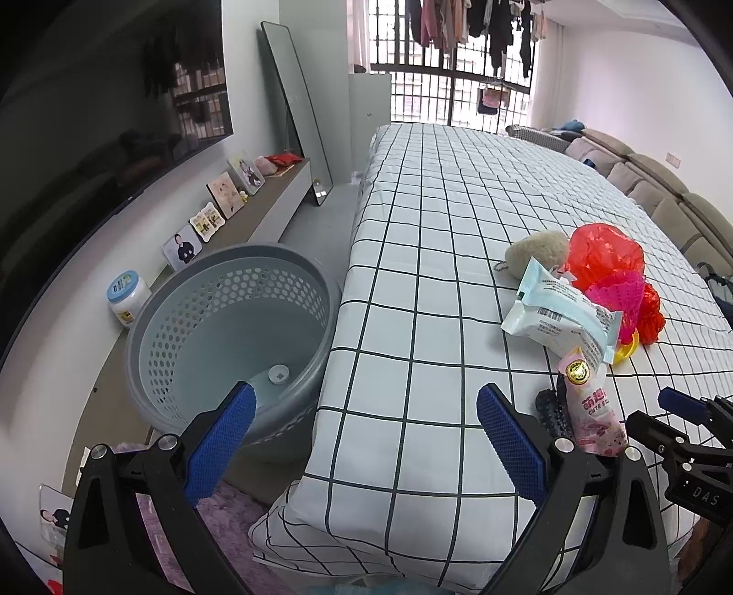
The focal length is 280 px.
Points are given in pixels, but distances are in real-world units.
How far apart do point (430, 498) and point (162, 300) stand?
36.0cm

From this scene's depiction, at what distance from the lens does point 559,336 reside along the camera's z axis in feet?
0.566

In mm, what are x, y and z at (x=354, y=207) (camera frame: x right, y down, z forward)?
(-87, -704, 1924)

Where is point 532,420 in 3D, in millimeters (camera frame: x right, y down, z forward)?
(56, 39, 78)

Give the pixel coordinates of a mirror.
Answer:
(298,105)

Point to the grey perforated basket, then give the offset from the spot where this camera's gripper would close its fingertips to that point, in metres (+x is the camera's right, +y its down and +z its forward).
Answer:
[220,339], offset (-0.227, 0.017, 0.261)

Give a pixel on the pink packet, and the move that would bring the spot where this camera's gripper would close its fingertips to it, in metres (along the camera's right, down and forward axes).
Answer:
(590, 408), offset (0.146, 0.032, 0.000)

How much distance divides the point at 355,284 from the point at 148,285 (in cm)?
91.7

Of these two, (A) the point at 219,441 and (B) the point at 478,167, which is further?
(B) the point at 478,167

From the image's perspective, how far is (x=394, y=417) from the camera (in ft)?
0.549

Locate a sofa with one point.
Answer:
[664, 192]

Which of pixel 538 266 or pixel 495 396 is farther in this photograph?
pixel 538 266

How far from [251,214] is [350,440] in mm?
1170

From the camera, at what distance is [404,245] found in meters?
0.294

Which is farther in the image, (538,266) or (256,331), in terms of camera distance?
(256,331)

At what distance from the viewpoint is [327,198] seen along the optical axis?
204.3 cm

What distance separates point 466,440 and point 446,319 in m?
0.101

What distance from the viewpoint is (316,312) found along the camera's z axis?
35.8 cm

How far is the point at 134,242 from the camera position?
0.668 meters

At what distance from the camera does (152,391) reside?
22.7 cm

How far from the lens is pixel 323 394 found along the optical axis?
18.0cm

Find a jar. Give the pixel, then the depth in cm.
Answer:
(126, 295), 54.9 cm
